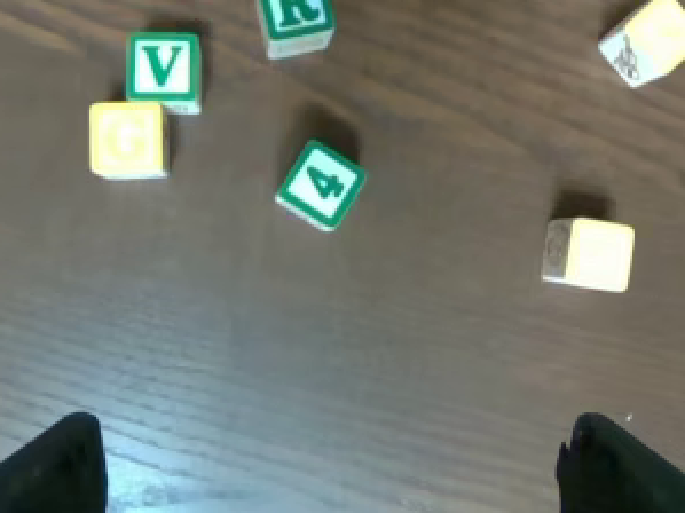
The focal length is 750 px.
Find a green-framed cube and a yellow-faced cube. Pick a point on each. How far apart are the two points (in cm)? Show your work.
Green-framed cube: pixel (326, 179), depth ≈ 32.8 cm
Yellow-faced cube: pixel (127, 124), depth ≈ 32.0 cm
Difference in the image plane ≈ 8.9 cm
Depth difference = 32.8 − 32.0 = 0.8 cm
Total distance = √(difference in the image plane² + depth difference²) = √(8.9² + 0.8²) = 8.9 cm
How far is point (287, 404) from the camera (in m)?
0.348
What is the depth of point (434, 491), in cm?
35.2
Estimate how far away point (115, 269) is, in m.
0.344
